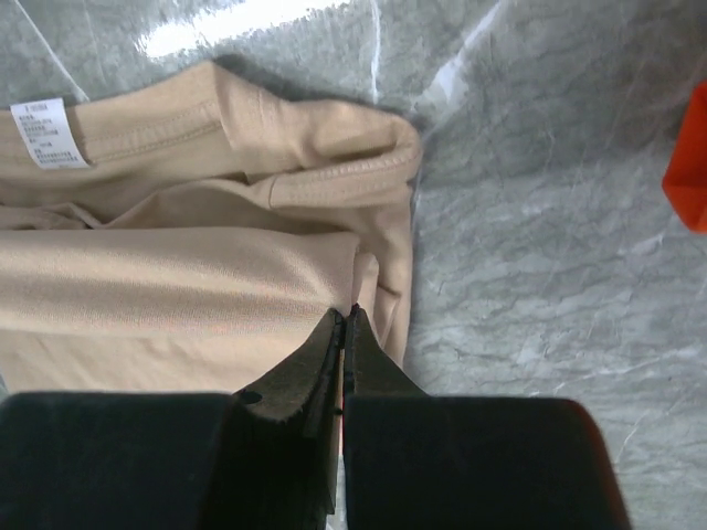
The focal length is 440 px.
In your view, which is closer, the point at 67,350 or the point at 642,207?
the point at 642,207

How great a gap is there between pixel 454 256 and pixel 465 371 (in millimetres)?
75

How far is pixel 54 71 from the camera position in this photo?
0.596ft

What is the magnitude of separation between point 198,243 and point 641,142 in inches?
6.47

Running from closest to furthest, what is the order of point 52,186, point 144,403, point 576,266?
1. point 144,403
2. point 576,266
3. point 52,186

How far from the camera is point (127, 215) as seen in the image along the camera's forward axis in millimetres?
205

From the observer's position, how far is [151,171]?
0.198 meters

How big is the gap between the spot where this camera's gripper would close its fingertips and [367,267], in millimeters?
26

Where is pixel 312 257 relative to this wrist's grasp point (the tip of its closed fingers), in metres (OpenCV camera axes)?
(-0.012, -0.020, 0.000)

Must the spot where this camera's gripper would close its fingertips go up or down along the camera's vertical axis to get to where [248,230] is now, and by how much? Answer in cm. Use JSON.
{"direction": "up", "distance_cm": 3.0}

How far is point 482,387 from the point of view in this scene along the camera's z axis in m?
0.240

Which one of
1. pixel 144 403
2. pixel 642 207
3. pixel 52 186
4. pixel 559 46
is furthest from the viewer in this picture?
pixel 52 186

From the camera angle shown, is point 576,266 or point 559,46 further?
point 576,266

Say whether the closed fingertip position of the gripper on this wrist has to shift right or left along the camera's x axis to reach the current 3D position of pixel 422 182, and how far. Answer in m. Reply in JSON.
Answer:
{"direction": "right", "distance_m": 0.030}

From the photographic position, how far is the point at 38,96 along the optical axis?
19.0 centimetres

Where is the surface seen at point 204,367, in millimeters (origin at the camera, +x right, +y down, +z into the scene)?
(-82, 54, 225)

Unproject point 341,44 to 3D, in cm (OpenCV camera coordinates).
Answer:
(-0.7, -7.8, 15.5)

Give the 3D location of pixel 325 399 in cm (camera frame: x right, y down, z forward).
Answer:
(-0.6, 2.3, 7.3)

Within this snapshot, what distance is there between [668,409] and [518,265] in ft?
0.398

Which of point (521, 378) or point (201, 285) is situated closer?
point (201, 285)

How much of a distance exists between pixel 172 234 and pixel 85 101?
8.0 centimetres

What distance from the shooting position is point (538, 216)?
0.582 ft

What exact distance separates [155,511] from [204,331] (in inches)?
5.63

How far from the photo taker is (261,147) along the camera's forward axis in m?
0.166

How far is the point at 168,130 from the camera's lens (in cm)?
18.2

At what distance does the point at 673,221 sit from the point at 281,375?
0.164m

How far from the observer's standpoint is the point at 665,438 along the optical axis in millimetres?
236
